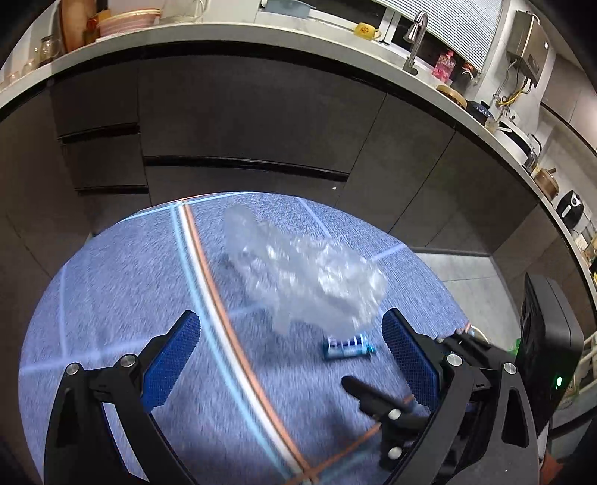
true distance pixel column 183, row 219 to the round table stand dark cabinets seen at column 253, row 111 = 43.3 centimetres
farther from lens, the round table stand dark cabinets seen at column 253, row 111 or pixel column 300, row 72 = The round table stand dark cabinets seen at column 253, row 111
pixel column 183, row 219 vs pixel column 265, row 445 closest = Pixel column 265, row 445
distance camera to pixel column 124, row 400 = 4.4 centimetres
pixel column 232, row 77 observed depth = 42.6 centimetres
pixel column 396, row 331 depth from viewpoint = 9.3 centimetres
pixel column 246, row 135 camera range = 57.0 centimetres
